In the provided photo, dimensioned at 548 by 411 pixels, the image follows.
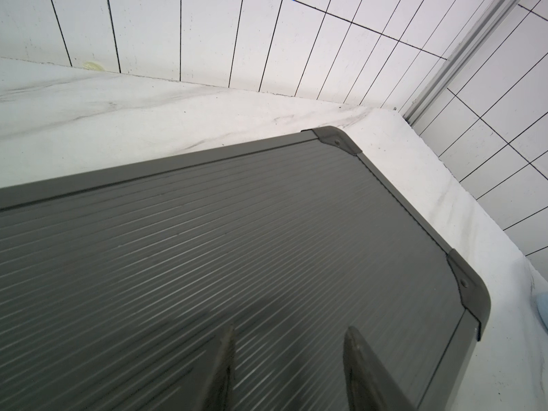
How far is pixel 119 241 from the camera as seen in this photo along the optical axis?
0.469 ft

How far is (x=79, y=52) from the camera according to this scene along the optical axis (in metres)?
0.298

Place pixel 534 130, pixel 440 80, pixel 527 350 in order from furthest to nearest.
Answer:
pixel 440 80
pixel 534 130
pixel 527 350

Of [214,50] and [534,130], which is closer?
[214,50]

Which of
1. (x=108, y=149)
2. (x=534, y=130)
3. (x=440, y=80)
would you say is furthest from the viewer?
(x=440, y=80)

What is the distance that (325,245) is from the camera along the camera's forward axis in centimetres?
17.6

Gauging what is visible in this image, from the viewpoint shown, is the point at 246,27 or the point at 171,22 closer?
the point at 171,22

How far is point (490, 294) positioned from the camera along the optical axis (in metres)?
0.320

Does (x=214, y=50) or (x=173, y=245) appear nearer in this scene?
(x=173, y=245)

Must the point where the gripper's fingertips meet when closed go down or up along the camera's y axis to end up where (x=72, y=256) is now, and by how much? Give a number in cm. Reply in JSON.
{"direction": "up", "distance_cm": 2.5}

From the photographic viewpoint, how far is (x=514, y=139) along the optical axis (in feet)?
1.541

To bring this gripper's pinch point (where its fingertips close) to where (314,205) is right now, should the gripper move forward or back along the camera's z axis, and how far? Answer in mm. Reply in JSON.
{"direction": "forward", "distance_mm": 110}

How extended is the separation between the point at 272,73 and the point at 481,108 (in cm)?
48.9

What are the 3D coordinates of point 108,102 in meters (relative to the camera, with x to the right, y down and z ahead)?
(-0.199, -0.116, 0.282)

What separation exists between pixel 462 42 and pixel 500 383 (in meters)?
0.633

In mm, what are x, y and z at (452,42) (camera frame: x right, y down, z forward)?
(409, -350, 515)

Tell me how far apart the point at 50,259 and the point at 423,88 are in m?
0.761

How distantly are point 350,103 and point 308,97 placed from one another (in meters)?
0.125

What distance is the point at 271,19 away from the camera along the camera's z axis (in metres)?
0.350

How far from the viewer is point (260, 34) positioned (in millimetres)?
361

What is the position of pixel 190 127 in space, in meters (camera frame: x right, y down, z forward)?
(-0.108, -0.096, 0.304)

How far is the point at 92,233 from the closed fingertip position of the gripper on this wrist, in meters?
0.136

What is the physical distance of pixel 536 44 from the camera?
0.433 meters

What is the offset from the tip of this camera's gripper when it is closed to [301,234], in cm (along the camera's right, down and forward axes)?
(1.9, -3.0, 8.0)

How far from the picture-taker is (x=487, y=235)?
0.407m

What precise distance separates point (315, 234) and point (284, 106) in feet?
0.992

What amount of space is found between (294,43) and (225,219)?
0.352m
